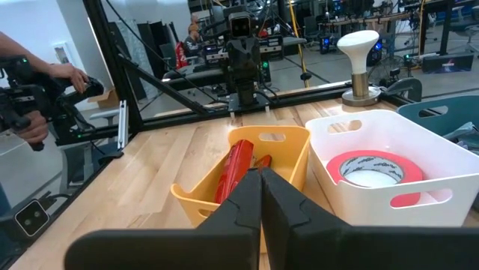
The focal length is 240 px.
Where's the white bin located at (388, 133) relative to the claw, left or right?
Easy: right.

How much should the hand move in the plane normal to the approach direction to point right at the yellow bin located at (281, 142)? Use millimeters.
The sideways and vertical offset from the gripper's axis to the yellow bin located at (281, 142) is 63 millimeters right and 96 millimeters down.

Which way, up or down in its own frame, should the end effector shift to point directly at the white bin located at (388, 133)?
For pointing at the white bin located at (388, 133), the required vertical shift in the gripper frame is down.

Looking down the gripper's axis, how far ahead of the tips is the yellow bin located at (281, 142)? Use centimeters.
28.3 centimeters in the pointing direction.

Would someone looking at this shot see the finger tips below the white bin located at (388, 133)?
Yes.

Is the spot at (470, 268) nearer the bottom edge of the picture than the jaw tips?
Yes.

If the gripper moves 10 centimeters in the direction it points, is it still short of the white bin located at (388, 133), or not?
yes

